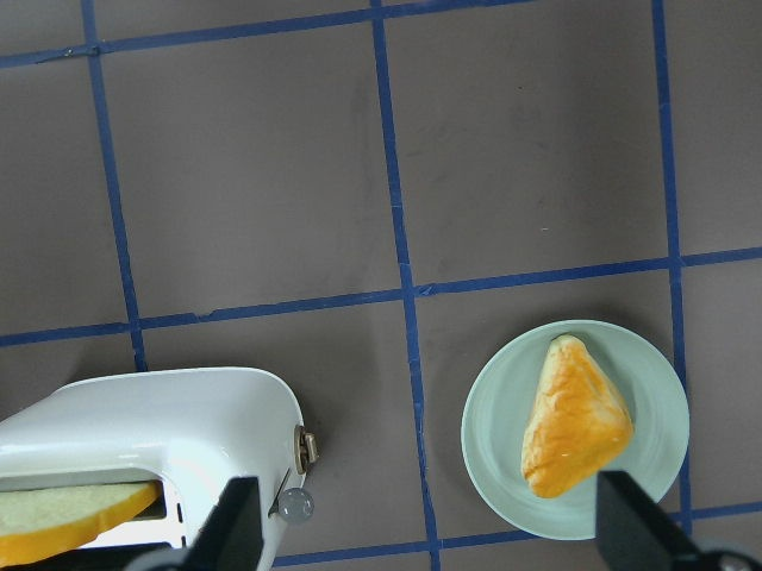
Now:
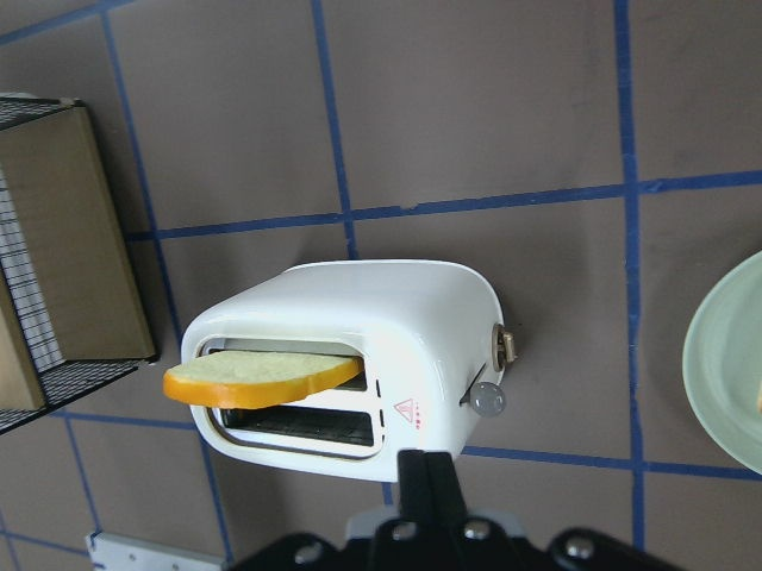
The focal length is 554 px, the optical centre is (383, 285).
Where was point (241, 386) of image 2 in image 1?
[14, 537]
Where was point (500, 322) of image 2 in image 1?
[301, 424]
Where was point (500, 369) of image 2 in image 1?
[303, 471]
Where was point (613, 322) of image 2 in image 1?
[402, 412]
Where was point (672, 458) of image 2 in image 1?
[461, 532]
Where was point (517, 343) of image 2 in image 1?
[318, 442]
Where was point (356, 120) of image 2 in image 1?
[144, 227]
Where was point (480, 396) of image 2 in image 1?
[288, 504]
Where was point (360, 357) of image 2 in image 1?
[158, 481]
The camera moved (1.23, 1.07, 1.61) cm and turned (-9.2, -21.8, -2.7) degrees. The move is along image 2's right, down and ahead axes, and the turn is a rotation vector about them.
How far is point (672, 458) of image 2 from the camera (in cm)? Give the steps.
Match in image 1: (461, 532)
Lens distortion: small
Corrected for the turn = (461, 532) rotated by (9.2, 21.8, 2.7) degrees = (677, 464)
Parallax in y = 464 − 458 = 6 px, too small to triangulate
Depth ≈ 46.8 cm
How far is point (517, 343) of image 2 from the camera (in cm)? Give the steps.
Match in image 1: (318, 442)
Lens distortion: small
Corrected for the turn = (318, 442) rotated by (9.2, 21.8, 2.7) degrees = (526, 353)
Parallax in y = 353 − 343 = 10 px
Pixels from centre = 353 − 285 = 68 px
Depth = (focal length × move down − pixels from centre × move ahead) / parallax = (554 × 1.07 − 68 × 1.61) / 10 = (592.78 − 109.48) / 10 = 483.3 / 10 = 48.3 cm
